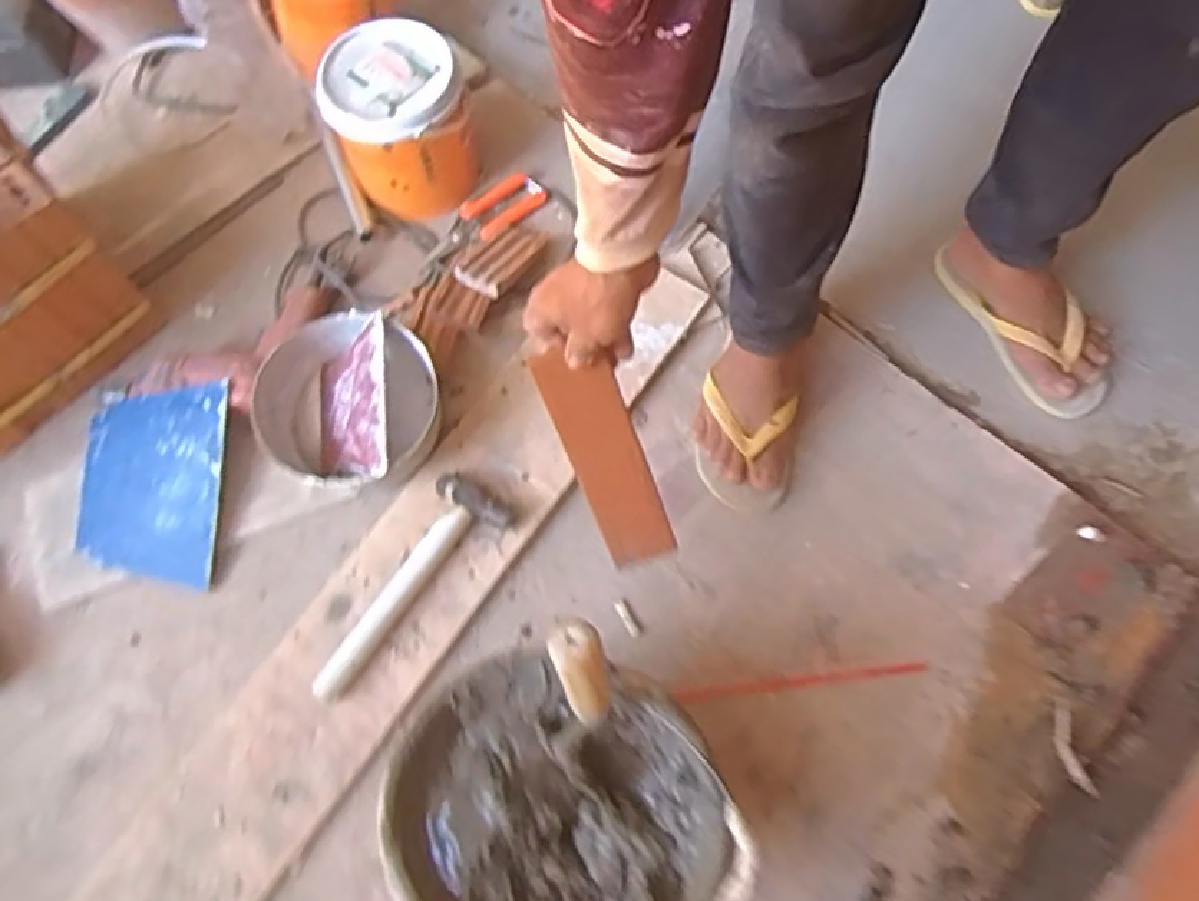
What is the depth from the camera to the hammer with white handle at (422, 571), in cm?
82.4
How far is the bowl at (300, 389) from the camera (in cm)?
87.9
